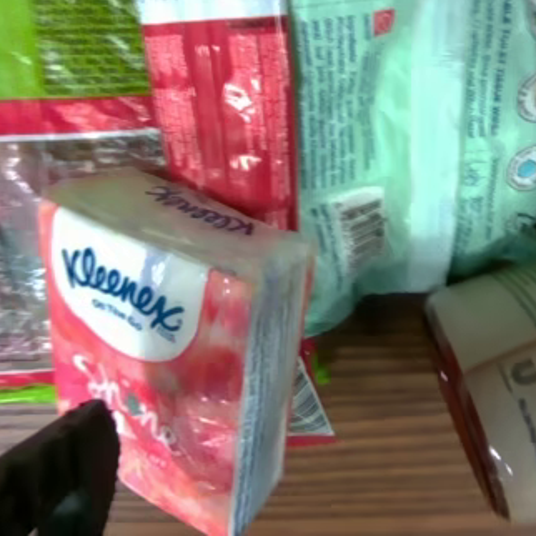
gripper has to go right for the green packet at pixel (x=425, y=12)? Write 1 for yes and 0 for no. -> 1
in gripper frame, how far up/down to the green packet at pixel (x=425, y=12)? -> up: 0.065 meters
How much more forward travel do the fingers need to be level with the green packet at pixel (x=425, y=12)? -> 0.054 meters
